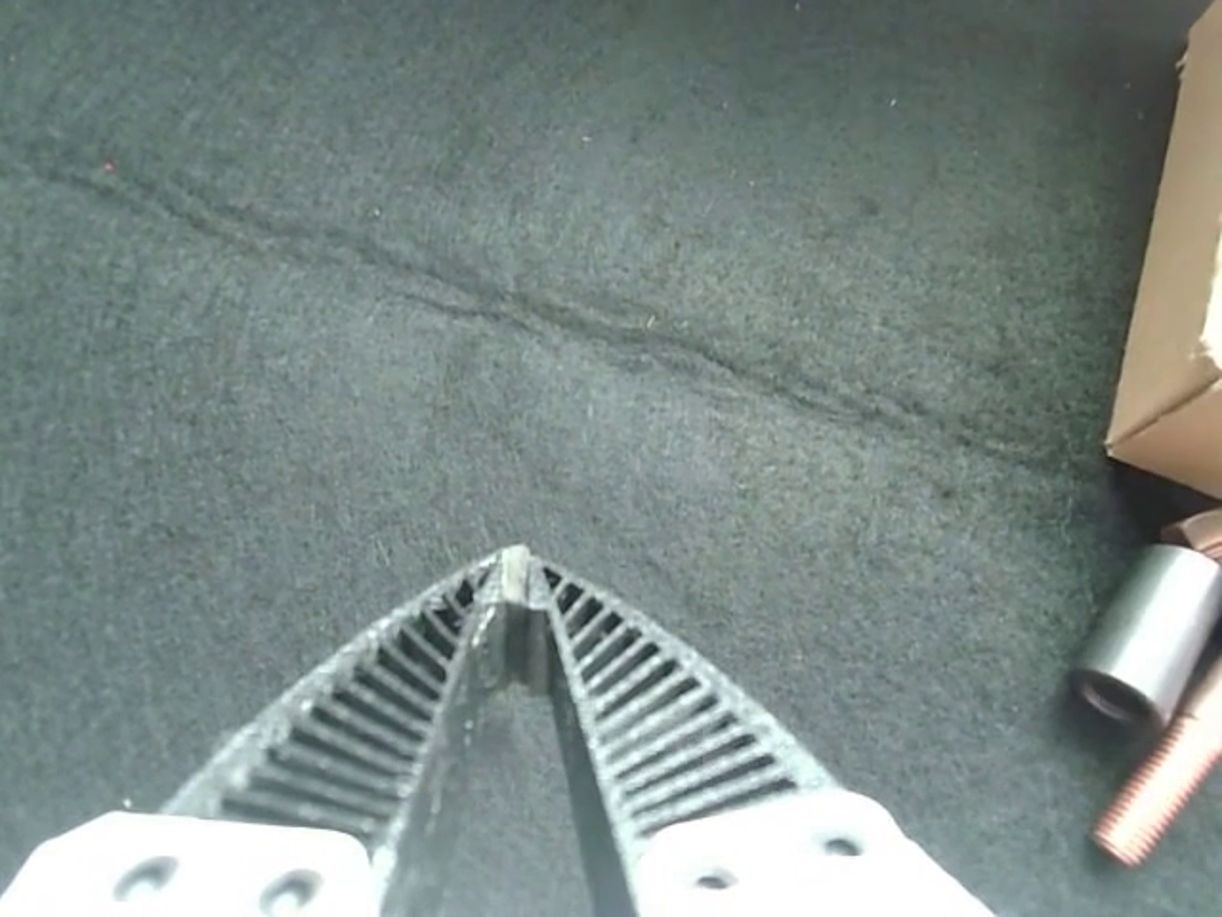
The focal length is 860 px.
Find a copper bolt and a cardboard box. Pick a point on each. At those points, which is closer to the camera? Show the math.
Copper bolt: at (1135, 822), depth ≈ 16.6 cm
Cardboard box: at (1165, 430), depth ≈ 19.0 cm
Comparison: 16.6 < 19.0
Closer to the camera: copper bolt
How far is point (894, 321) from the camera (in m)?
0.22
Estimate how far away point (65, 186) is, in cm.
22.7
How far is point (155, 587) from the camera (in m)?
0.18
